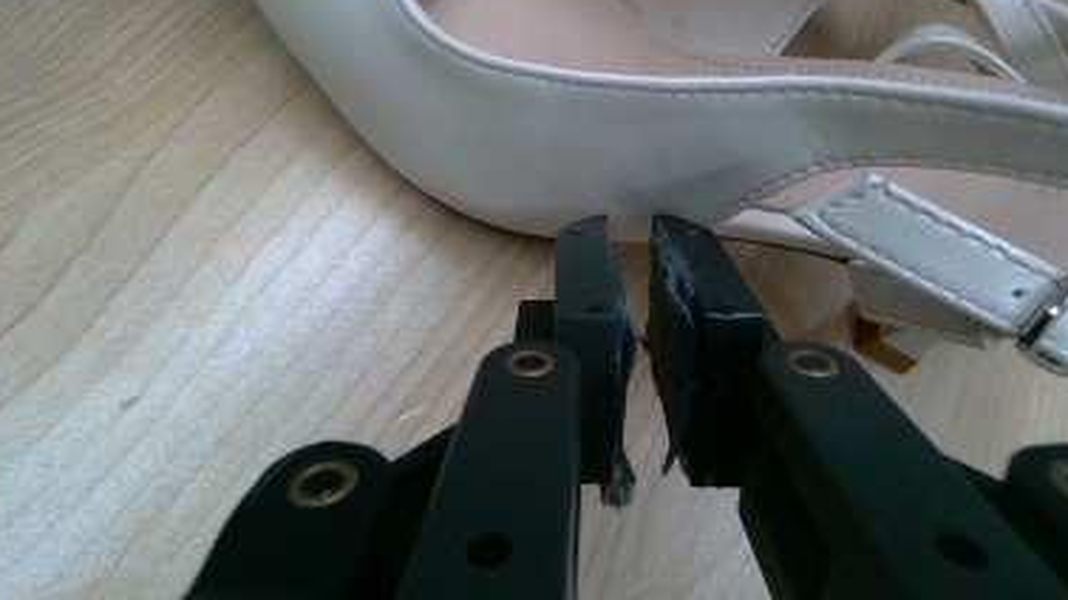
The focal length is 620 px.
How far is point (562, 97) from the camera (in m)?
0.097
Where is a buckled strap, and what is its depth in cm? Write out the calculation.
Pixel: (1046, 309)
Opposite edges: (938, 302), (981, 229)
Size in pixels = √((981 - 938)² + (302 - 229)²) = 85 px
Actual size ≈ 1.2 cm
Depth = focal length · actual size / size in pixels = 620 · 1.2 / 85 = 8.8 cm
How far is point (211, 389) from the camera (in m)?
0.106
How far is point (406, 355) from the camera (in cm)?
11.8
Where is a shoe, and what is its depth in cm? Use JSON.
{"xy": [500, 63], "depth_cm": 9.7}
